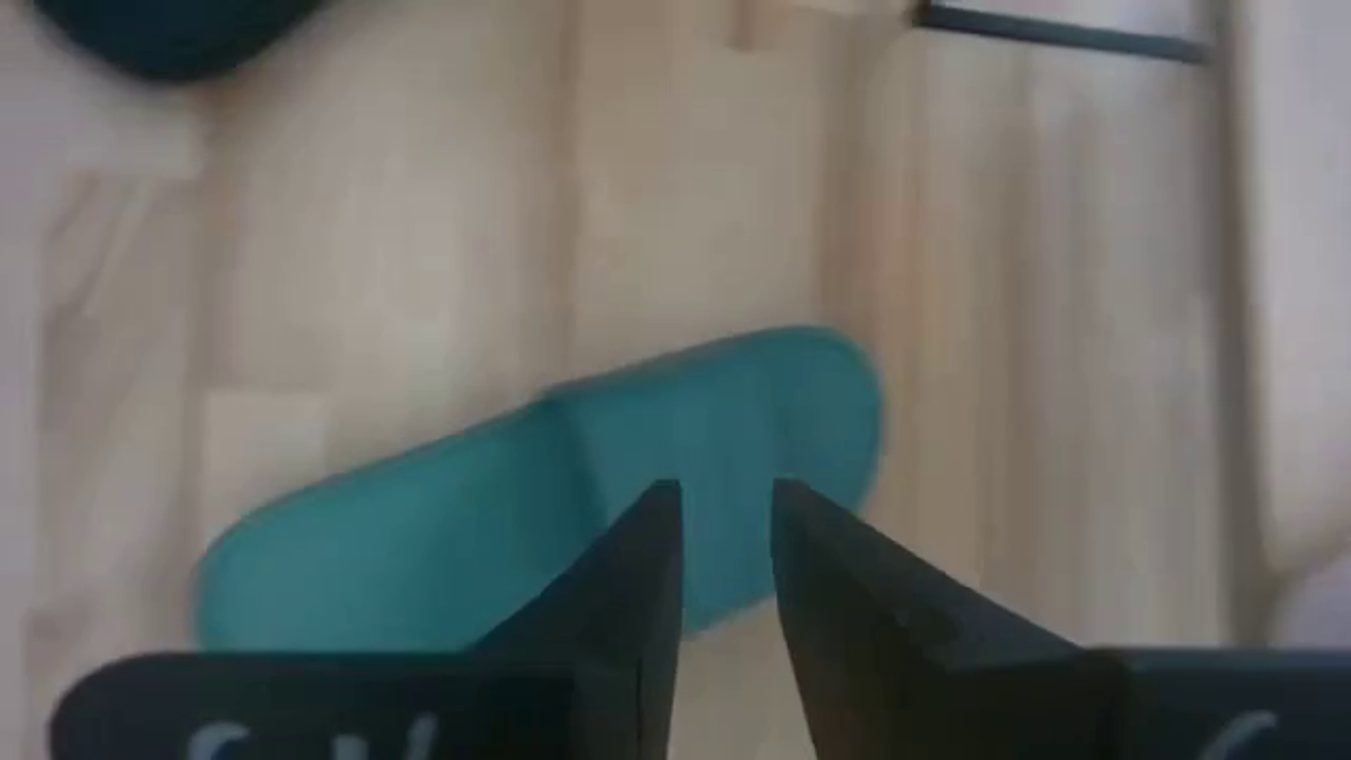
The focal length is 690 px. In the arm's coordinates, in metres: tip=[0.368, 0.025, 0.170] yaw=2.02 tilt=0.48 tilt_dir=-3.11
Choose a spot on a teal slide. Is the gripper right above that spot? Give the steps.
Teal slide: at (395, 558)
Going straight down, the gripper lands at: (627, 467)
Offset right in the picture ~ -0.078 m
Offset up in the picture ~ -0.032 m
Picture right, in the arm's axes = (cos(yaw), sin(yaw)) = (cos(2.02), sin(2.02)) = (-0.434, 0.901)
Picture up, in the arm's axes = (-sin(yaw), cos(yaw)) = (-0.901, -0.434)
Move = offset right * picture right + offset up * picture up = -0.078 * (-0.434, 0.901) + (-0.032) * (-0.901, -0.434) = (0.063, -0.056) m
Target = tip + move = (0.368, 0.025) + (0.063, -0.056) = (0.431, -0.031) m
Distance to move = sqrt(0.063**2 + (-0.056)**2) = 0.084 m
Lined up (within 0.02 m)? 0.084 >= 0.02, so no
